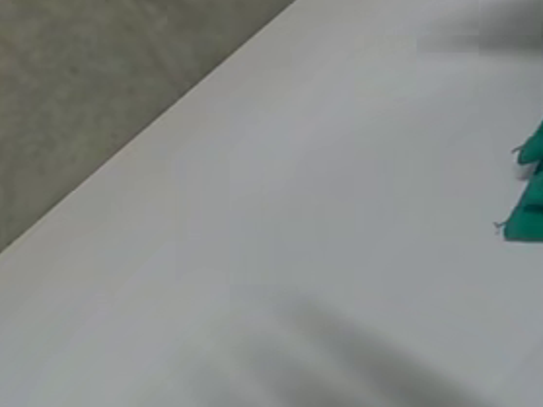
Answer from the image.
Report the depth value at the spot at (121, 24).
71.9 centimeters
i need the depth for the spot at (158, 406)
39.2 centimeters
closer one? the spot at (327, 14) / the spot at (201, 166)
the spot at (201, 166)
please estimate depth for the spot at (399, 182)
41.9 centimeters
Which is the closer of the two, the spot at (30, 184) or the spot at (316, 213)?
the spot at (316, 213)
